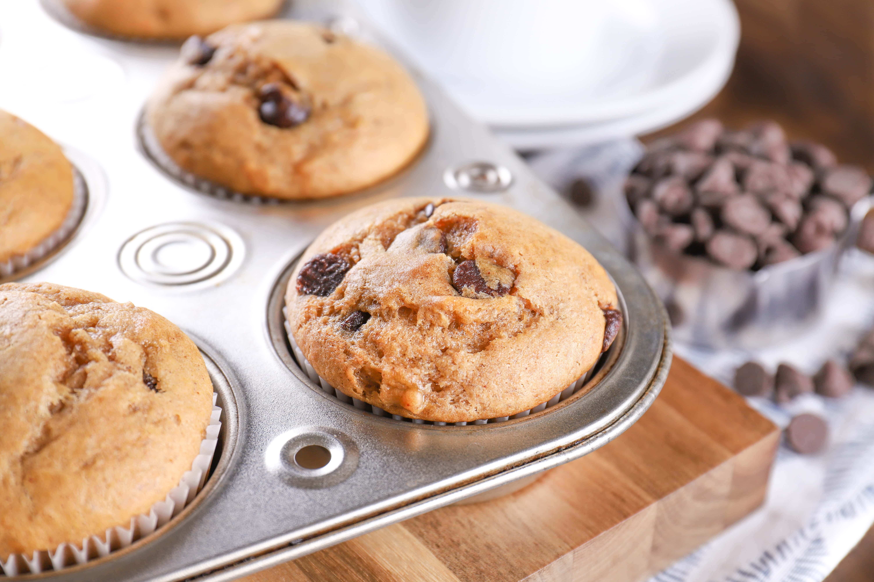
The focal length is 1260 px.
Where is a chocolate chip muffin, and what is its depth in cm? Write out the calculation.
Location: (448, 308)
Opposite edges: (286, 300), (619, 318)
Size in the image = √((619 − 286)² + (318 − 300)²) = 333 px
True size ≈ 6.9 cm
Depth = focal length × true size / size in the image = 1260 × 6.9 / 333 = 26.1 cm
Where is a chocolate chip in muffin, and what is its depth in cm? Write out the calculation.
Location: (481, 279)
Opposite edges: (452, 277), (512, 283)
Size in the image = √((512 − 452)² + (283 − 277)²) = 60 px
True size ≈ 1.3 cm
Depth = focal length × true size / size in the image = 1260 × 1.3 / 60 = 27.3 cm
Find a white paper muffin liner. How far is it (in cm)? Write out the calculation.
Location: (398, 417)
Opposite edges: (301, 367), (573, 393)
Size in the image = √((573 − 301)² + (393 − 367)²) = 273 px
True size ≈ 5.8 cm
Depth = focal length × true size / size in the image = 1260 × 5.8 / 273 = 26.8 cm
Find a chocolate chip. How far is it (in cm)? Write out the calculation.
Location: (474, 281)
Opposite edges: (452, 271), (505, 294)
Size in the image = √((505 − 452)² + (294 − 271)²) = 58 px
True size ≈ 1.2 cm
Depth = focal length × true size / size in the image = 1260 × 1.2 / 58 = 26.1 cm
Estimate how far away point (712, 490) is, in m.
0.29
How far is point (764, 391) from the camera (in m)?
0.34
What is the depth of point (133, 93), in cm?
34.6
